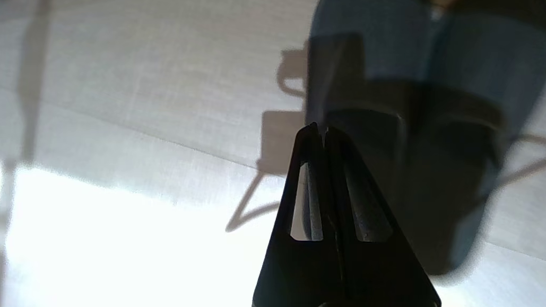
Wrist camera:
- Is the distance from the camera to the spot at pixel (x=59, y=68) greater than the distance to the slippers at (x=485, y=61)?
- yes
